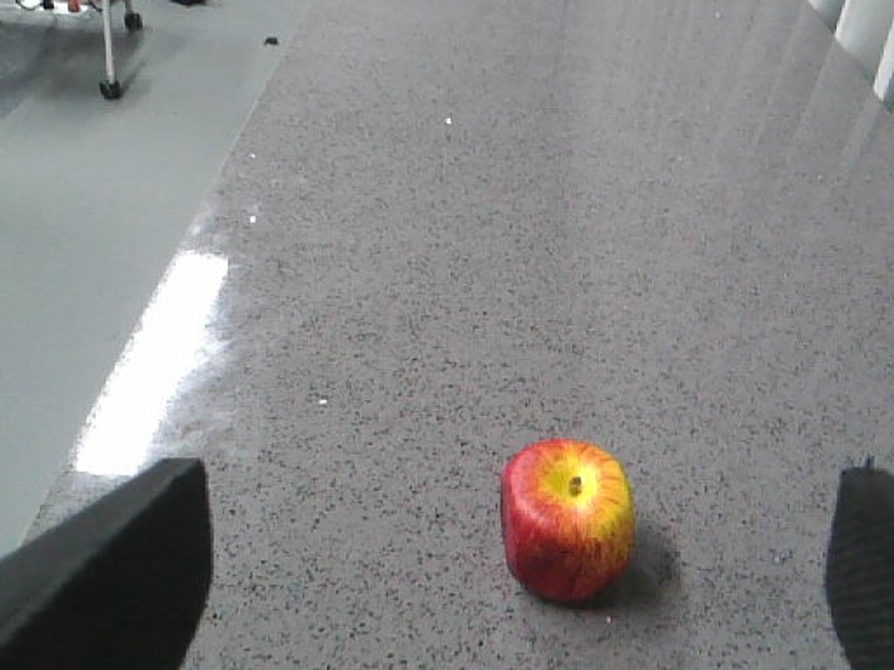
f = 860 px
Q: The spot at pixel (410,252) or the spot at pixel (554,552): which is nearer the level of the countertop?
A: the spot at pixel (410,252)
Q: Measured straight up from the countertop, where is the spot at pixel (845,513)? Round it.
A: approx. 30 centimeters
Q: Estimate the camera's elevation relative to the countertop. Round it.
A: approx. 38 centimeters
